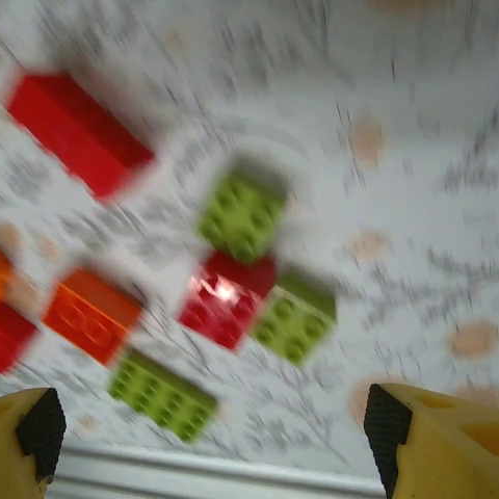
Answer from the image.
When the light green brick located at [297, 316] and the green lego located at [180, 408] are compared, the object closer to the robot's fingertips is the light green brick.
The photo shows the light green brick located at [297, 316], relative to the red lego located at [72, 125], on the right.
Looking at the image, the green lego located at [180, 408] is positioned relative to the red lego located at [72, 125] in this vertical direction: down.
